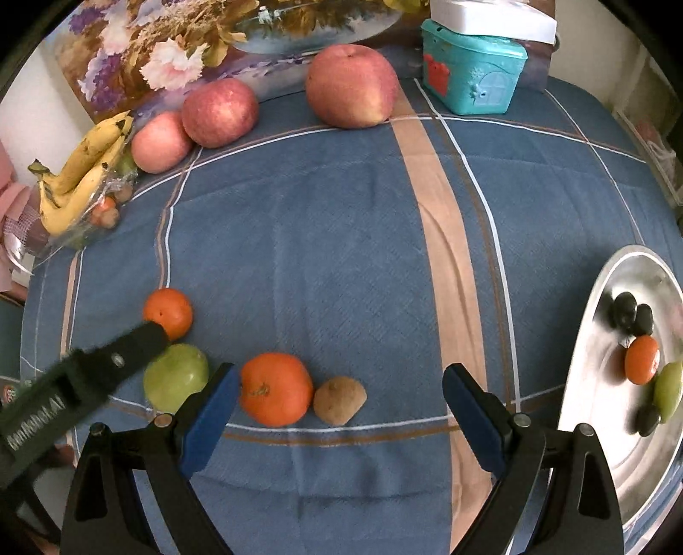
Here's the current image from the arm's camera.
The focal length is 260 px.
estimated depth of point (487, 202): 5.9 inches.
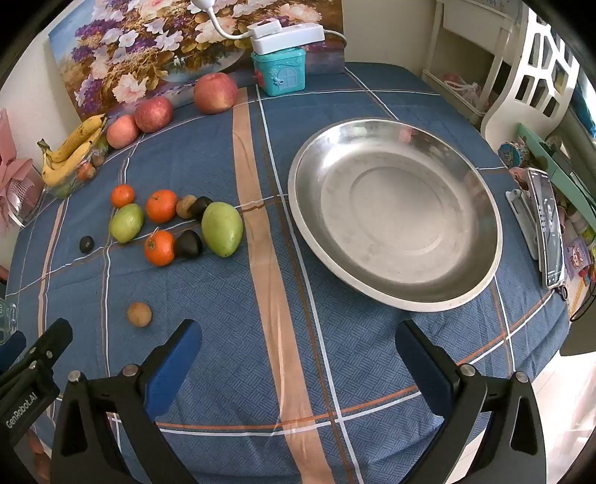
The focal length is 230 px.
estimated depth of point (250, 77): 13.7 inches.
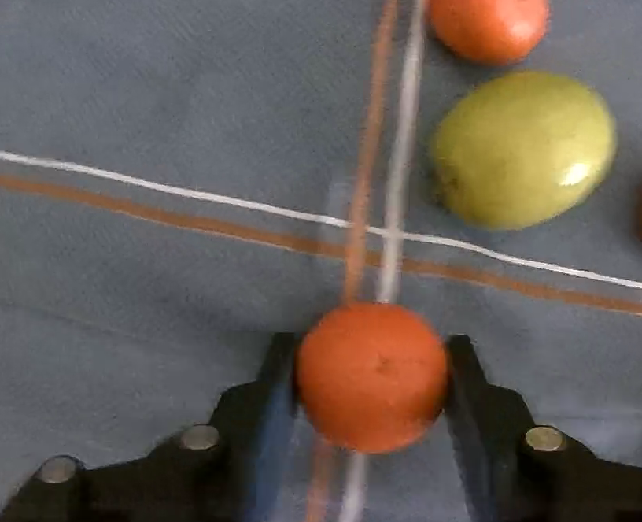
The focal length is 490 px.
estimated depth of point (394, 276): 5.2 inches.
